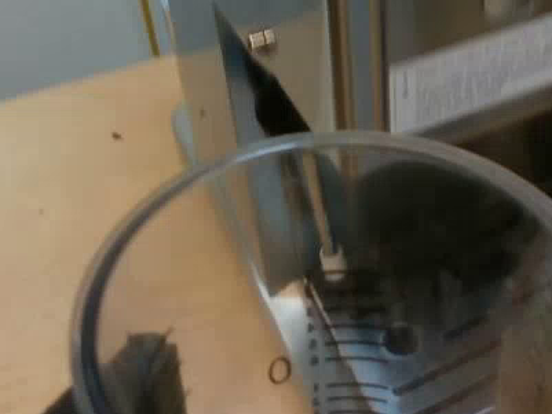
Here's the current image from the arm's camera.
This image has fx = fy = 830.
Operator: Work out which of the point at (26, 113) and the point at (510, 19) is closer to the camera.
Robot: the point at (510, 19)
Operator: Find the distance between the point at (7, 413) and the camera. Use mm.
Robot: approximately 451 millimeters
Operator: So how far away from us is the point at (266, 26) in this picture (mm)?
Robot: approximately 265 millimeters
